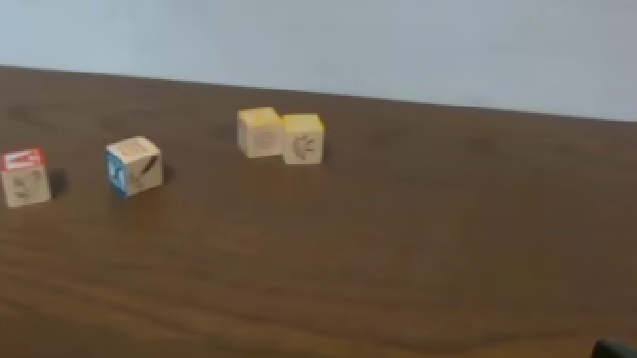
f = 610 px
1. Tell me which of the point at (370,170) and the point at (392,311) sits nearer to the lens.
the point at (392,311)
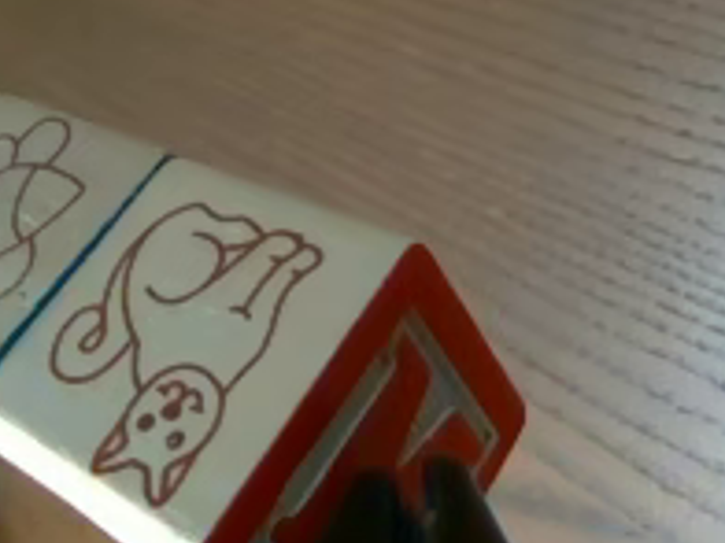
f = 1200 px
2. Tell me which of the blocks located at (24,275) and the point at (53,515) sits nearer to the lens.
the blocks located at (24,275)
